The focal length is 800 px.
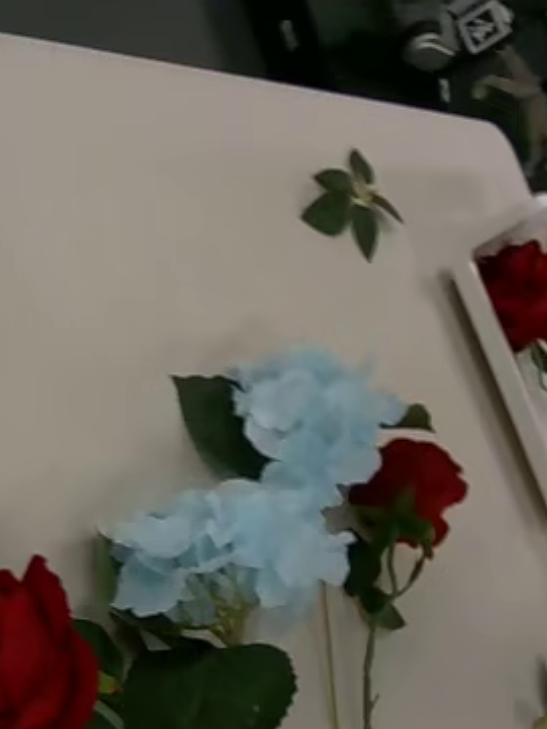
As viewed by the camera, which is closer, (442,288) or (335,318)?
(335,318)

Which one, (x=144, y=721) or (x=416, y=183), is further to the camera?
(x=416, y=183)

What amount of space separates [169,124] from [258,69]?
1.865 metres

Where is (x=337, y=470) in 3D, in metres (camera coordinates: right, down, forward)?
(0.039, 0.066, 0.493)

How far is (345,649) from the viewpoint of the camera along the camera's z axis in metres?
0.559

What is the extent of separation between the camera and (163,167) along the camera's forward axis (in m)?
0.603

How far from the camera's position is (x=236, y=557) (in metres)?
0.403

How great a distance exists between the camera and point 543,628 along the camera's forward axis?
0.800 m

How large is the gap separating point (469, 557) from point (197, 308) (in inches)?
14.10

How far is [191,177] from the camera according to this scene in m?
0.625

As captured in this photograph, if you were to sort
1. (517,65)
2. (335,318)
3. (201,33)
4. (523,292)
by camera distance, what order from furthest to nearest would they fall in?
(517,65) → (201,33) → (523,292) → (335,318)

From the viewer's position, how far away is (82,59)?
22.64 inches

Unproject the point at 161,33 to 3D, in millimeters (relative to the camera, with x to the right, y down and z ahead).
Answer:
(-289, -834, 2094)

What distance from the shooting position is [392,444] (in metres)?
0.595

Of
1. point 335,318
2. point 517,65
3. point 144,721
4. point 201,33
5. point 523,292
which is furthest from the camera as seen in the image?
point 517,65

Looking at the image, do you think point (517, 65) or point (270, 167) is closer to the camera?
point (270, 167)

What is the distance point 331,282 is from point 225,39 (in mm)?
1792

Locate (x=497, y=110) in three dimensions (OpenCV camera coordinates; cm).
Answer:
(97.0, -110.4, 376.0)

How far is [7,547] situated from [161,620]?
9.1cm

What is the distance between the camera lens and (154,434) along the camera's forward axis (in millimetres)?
497

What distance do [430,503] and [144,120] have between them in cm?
34.9

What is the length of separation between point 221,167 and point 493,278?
1.264 feet

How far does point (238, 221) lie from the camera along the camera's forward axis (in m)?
0.649
